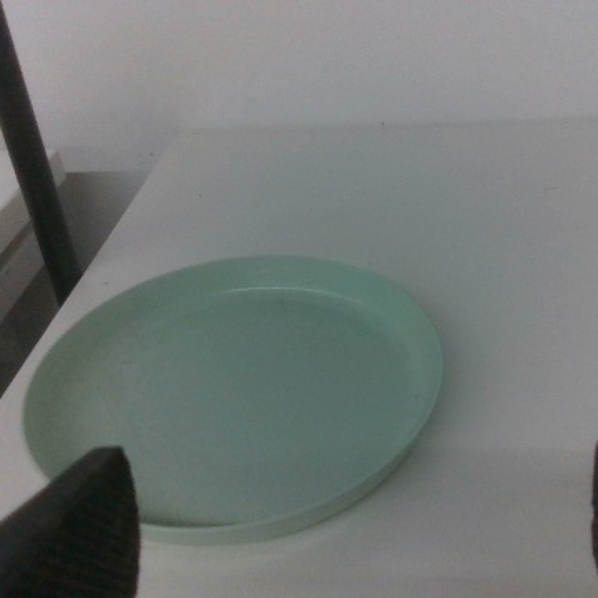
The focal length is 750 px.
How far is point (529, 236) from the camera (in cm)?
46.7
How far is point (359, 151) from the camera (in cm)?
59.9
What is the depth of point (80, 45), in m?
0.597
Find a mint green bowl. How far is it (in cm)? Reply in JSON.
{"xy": [253, 371], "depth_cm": 36.6}
